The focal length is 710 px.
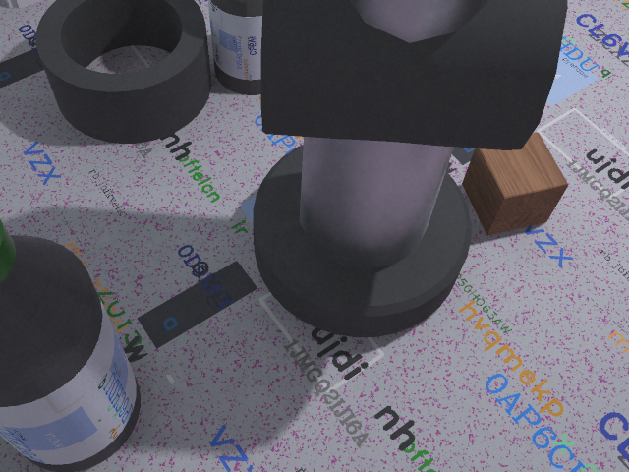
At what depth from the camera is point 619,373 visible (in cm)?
39.5

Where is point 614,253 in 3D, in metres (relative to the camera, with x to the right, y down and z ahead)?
(0.184, 0.011, 0.437)

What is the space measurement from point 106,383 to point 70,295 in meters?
0.058

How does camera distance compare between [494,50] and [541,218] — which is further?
[541,218]

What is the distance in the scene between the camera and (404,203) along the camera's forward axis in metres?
0.333

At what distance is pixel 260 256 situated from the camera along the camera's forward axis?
392 millimetres

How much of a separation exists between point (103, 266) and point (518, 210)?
246mm

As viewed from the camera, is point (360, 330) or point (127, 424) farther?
point (360, 330)

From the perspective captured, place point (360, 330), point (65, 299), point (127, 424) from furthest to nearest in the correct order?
point (360, 330) → point (127, 424) → point (65, 299)

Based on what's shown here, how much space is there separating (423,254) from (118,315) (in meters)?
0.173

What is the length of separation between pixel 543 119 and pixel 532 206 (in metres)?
0.099

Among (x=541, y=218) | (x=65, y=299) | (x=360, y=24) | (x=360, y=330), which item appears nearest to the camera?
(x=360, y=24)

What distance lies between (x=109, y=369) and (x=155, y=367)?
78 mm

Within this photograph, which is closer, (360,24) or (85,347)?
(360,24)

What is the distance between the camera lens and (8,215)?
43.0 centimetres

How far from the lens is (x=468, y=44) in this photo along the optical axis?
0.801 ft

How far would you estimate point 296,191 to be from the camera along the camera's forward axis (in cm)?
40.7

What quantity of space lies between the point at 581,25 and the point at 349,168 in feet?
1.078

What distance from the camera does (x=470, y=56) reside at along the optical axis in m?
0.245

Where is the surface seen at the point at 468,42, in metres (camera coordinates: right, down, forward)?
(0.053, -0.066, 0.244)

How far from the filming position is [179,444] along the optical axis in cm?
36.2

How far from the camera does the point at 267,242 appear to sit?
0.388 meters

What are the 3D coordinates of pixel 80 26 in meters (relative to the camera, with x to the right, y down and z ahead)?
(-0.156, -0.140, 0.473)
